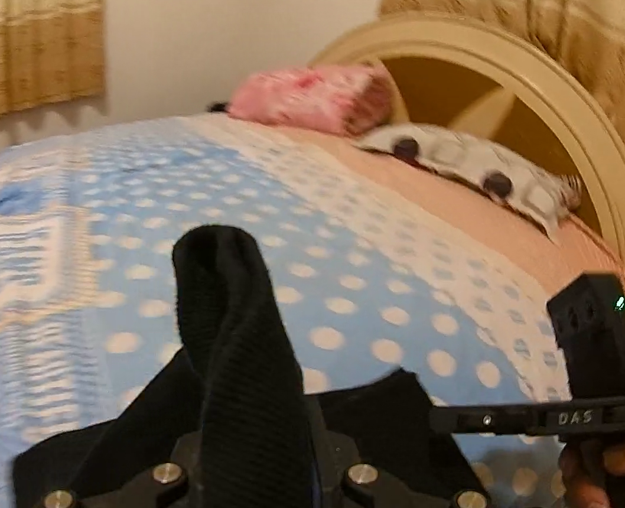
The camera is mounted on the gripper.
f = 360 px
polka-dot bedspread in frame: Y
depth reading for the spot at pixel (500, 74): 99.0 centimeters
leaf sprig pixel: Not visible
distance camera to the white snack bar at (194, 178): Not in view
